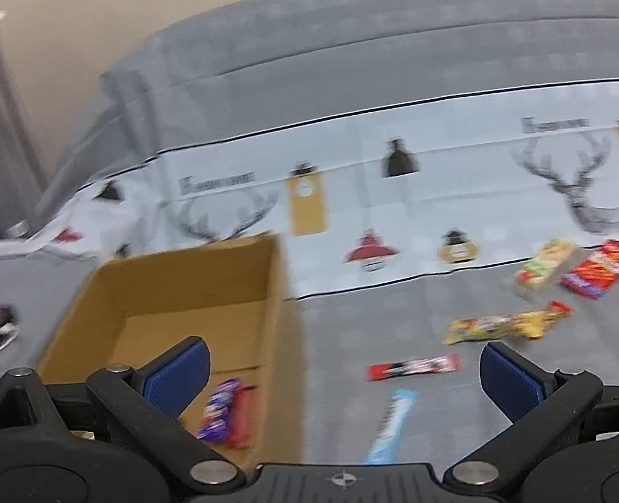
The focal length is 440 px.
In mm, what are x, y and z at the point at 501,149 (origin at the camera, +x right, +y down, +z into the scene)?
(327, -175, 695)

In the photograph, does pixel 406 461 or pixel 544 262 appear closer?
pixel 406 461

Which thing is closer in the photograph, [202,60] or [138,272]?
[138,272]

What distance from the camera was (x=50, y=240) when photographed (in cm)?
62.8

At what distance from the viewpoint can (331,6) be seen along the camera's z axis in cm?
71.1

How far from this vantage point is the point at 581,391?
7.5cm

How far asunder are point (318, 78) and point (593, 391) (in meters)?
0.75

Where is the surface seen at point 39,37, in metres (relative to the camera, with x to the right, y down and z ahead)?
(-0.740, -0.561, 0.929)

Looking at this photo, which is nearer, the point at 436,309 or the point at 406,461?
the point at 406,461

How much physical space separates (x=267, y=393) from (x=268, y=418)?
0.081ft

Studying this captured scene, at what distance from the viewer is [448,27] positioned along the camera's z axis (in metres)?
0.68

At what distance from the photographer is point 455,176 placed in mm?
709

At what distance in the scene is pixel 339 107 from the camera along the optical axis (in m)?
0.75

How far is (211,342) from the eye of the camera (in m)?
0.58

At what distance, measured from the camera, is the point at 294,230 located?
76.3 cm

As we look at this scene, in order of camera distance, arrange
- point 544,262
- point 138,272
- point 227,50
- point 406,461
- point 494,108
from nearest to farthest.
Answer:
point 406,461 → point 544,262 → point 138,272 → point 494,108 → point 227,50

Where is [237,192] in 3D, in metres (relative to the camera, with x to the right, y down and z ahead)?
(-0.130, -0.106, 0.790)

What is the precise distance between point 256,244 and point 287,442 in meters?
0.27

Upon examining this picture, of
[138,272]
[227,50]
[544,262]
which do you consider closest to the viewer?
[544,262]

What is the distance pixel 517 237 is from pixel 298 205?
0.37 meters

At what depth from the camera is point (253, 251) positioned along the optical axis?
59.4 centimetres

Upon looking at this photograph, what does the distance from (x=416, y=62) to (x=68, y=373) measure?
72.4 cm

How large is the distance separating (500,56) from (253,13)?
45.7 centimetres
